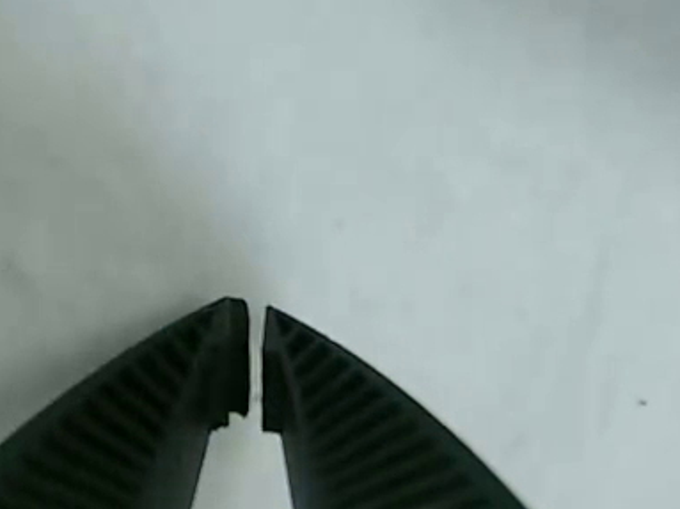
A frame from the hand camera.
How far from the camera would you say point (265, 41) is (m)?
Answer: ~0.126 meters.
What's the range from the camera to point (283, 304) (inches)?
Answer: ~5.1 inches.
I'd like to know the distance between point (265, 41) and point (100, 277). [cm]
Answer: ~4.6 centimeters.
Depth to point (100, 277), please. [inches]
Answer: ~4.9 inches.
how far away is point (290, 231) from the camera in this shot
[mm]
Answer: ~129 millimeters.
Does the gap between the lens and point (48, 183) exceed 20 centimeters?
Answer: No.
